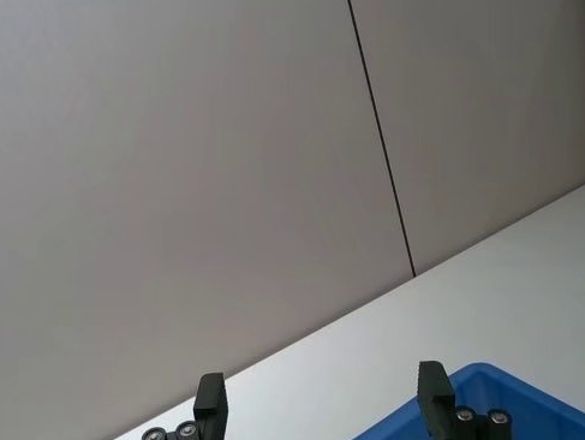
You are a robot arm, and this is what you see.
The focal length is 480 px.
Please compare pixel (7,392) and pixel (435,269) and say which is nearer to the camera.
Pixel (7,392)

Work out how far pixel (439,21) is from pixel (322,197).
27.7 cm

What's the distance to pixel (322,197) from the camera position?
57.1 cm

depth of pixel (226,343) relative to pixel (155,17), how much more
7.8 cm

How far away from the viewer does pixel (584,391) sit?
38.0 cm

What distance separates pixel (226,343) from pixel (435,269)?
30.0 cm

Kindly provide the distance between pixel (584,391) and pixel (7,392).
51.1 cm

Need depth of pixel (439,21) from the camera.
60.6 cm

